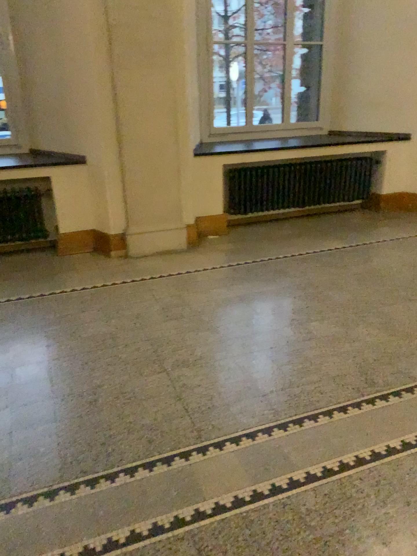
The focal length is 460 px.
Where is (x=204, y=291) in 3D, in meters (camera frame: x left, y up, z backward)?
(0.03, -0.15, -3.62)

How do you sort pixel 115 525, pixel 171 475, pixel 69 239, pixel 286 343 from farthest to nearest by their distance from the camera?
pixel 69 239 → pixel 286 343 → pixel 171 475 → pixel 115 525

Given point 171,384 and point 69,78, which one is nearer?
point 171,384

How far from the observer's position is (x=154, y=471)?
189cm

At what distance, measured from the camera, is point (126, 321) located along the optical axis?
3.16 metres

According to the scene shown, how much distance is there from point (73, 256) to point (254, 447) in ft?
10.1

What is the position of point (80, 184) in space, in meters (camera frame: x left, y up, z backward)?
(1.23, 0.84, -4.44)

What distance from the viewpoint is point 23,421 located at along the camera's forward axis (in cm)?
219

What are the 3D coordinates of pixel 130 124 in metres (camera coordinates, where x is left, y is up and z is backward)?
(0.69, 1.32, -4.10)

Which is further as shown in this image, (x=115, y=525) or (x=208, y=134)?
(x=208, y=134)

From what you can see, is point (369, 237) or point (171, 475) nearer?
point (171, 475)

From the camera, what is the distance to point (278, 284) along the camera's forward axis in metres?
3.69

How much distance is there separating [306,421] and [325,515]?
513 millimetres

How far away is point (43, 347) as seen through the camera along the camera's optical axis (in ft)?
9.34

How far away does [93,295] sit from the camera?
360 cm

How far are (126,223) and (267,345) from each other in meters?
2.16

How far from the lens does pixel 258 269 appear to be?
4035mm

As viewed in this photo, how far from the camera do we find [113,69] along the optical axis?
394 centimetres

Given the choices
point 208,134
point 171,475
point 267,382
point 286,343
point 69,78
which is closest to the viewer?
point 171,475

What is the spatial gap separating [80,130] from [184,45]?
1.23 m

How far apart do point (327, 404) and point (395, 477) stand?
1.62ft

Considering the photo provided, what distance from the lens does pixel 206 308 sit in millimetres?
3322

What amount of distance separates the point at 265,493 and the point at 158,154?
3.24 m
